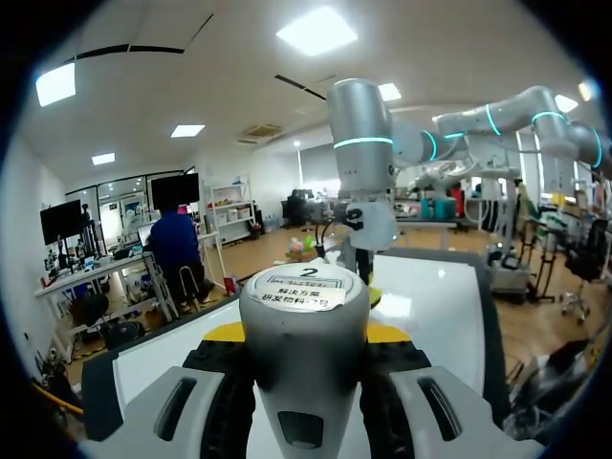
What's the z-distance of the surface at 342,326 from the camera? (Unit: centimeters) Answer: 6.4 centimeters
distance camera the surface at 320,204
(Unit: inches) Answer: 207.3 inches
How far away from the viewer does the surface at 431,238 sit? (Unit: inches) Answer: 128.4 inches
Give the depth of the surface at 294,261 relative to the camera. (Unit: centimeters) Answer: 309.8 centimeters
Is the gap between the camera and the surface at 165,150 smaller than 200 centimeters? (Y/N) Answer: N
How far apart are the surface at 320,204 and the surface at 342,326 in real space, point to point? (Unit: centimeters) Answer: 528.1 centimeters
